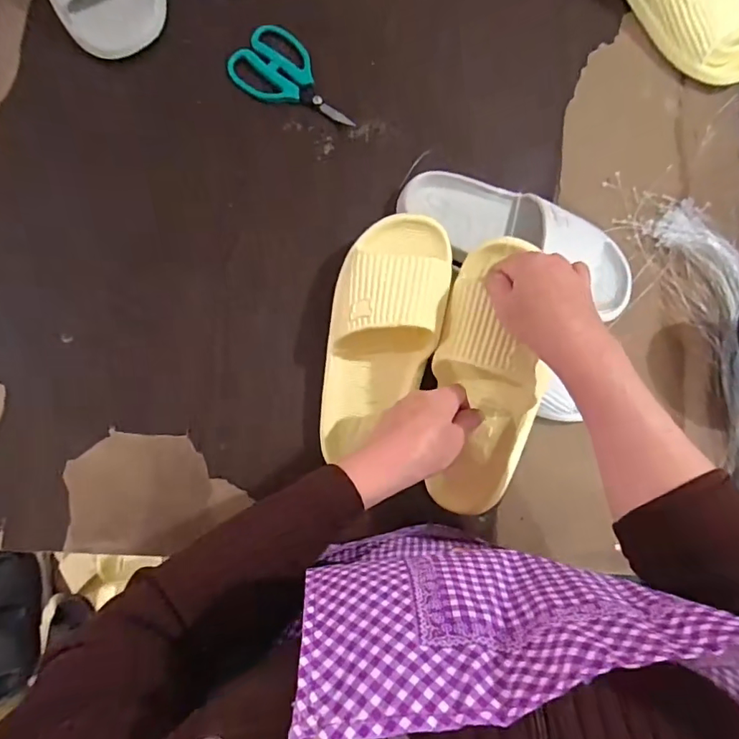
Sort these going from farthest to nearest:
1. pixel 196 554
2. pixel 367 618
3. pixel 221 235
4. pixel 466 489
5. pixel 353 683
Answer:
1. pixel 221 235
2. pixel 466 489
3. pixel 196 554
4. pixel 367 618
5. pixel 353 683

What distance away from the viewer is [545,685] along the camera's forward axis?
18.6 cm

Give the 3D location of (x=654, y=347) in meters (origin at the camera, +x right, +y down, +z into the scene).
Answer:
(0.321, -0.025, 0.569)

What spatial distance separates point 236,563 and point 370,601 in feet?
0.455

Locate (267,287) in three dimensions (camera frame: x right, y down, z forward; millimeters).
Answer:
(-109, -87, 539)

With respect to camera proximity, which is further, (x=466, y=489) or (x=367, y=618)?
(x=466, y=489)

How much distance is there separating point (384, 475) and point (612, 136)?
1.638 ft

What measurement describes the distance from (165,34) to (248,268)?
0.277 meters

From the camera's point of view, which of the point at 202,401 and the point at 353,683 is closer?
the point at 353,683

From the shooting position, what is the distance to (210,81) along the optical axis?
0.554 m

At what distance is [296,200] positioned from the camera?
1.838 feet

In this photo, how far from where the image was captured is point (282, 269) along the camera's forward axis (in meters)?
0.543

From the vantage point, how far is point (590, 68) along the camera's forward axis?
23.90 inches

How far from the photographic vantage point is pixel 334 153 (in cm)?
56.7

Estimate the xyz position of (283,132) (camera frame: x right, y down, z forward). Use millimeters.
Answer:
(-95, -262, 559)

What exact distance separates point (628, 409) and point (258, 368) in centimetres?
35.0

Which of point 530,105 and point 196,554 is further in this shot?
point 530,105

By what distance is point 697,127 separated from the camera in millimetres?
609

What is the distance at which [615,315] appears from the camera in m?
0.555

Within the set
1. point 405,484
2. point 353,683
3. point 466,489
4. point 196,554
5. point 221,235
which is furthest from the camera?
point 221,235

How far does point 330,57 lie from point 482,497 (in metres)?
0.499

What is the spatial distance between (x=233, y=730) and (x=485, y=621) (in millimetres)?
115

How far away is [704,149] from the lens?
60.3 centimetres
